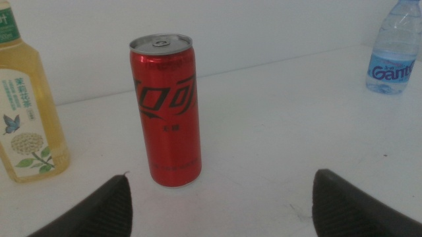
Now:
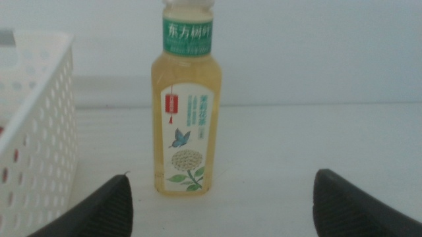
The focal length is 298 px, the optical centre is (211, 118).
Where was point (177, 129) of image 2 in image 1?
[4, 115]
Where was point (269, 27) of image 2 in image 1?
[115, 19]
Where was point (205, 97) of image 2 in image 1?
[20, 80]
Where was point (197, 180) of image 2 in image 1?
[46, 161]
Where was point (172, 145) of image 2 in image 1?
[6, 132]
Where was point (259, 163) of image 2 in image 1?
[120, 138]
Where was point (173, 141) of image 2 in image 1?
[5, 128]
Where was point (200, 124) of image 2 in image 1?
[26, 106]
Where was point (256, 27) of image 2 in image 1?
[102, 20]
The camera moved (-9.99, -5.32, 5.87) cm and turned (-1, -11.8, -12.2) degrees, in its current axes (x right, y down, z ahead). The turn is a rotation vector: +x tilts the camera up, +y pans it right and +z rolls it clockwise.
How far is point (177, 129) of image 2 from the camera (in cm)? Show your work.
Match in image 1: (4, 115)
Lens distortion: small
Corrected for the turn = (4, 115) rotated by (1, 11.8, 12.2) degrees = (89, 77)
Parallax in x = 89 - 177 = -88 px
Pixels from centre = 89 - 211 = -122 px
Depth = (focal length · move right - pixels from centre · move ahead) / parallax = (298 · (-9.99) - (-122) · 5.87) / (-88) = (-2977.02 - (-716.14)) / (-88) = -2260.88 / (-88) = 25.7 cm
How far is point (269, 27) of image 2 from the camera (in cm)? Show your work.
Match in image 1: (115, 19)
Lens distortion: small
Corrected for the turn = (115, 19) rotated by (1, 11.8, 12.2) degrees = (201, 6)
Parallax in x = 201 - 269 = -68 px
Pixels from centre = 201 - 211 = -10 px
Depth = (focal length · move right - pixels from centre · move ahead) / parallax = (298 · (-9.99) - (-10) · 5.87) / (-68) = (-2977.02 - (-58.7)) / (-68) = -2918.32 / (-68) = 42.9 cm
